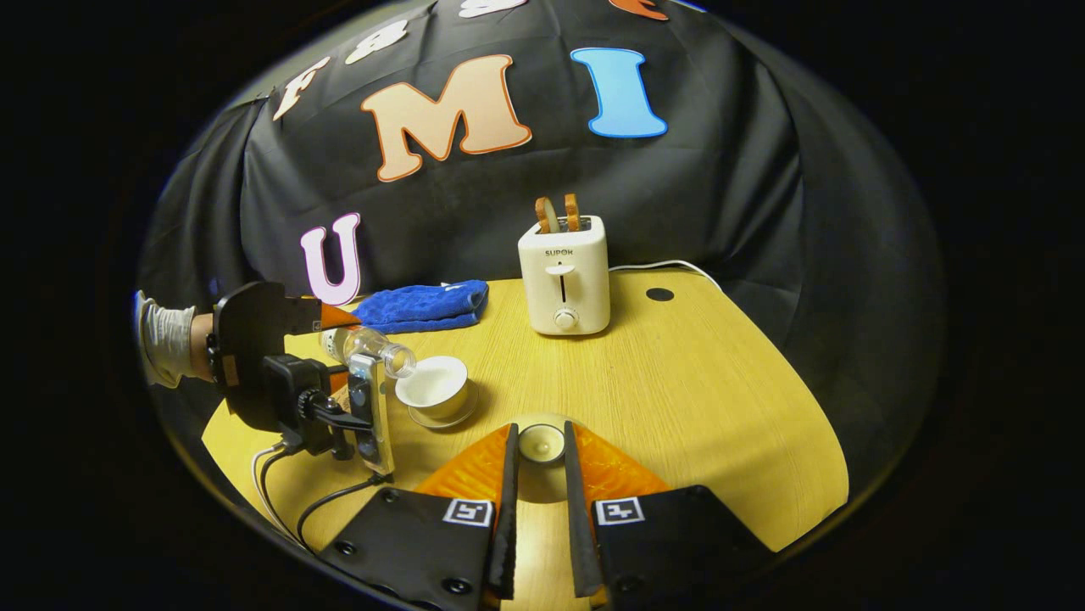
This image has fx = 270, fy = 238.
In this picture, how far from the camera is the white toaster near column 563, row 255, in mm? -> 341
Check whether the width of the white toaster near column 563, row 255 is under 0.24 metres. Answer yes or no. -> yes
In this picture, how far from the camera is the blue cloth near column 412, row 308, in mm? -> 524
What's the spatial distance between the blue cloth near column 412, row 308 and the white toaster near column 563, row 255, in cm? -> 36
